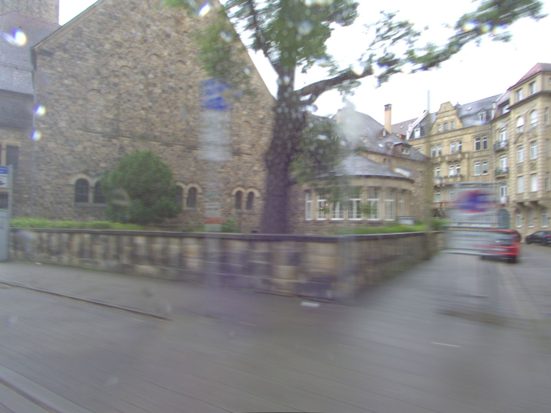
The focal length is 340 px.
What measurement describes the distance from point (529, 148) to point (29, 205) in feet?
163

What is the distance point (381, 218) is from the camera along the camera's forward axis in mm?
26276

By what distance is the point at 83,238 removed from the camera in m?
10.0

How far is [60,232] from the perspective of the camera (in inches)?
420

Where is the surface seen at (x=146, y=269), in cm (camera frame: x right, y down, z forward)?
(-320, 150, 842)

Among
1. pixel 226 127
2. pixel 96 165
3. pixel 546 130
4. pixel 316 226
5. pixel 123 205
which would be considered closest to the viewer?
pixel 226 127

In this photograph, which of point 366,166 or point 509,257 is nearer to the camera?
point 509,257

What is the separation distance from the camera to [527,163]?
4022cm

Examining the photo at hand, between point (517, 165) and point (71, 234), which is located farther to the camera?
point (517, 165)

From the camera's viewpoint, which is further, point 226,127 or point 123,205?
point 123,205

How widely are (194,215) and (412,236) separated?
53.4ft

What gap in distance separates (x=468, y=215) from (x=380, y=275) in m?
3.31

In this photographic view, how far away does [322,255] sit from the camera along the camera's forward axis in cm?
589

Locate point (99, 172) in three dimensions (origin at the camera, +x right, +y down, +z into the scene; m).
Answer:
(-10.80, -2.01, 21.02)

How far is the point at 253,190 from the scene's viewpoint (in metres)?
27.1

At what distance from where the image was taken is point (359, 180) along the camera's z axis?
26171 mm

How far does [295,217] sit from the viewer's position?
30.4 metres

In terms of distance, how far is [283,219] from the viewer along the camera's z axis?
11.8 m

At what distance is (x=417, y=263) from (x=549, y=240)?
29.7m

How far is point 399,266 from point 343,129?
6.18 metres

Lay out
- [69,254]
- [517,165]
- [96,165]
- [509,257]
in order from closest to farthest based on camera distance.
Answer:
[69,254] < [509,257] < [96,165] < [517,165]

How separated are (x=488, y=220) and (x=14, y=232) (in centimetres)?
1461

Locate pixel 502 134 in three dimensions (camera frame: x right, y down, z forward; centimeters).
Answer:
(3190, -968, 4707)
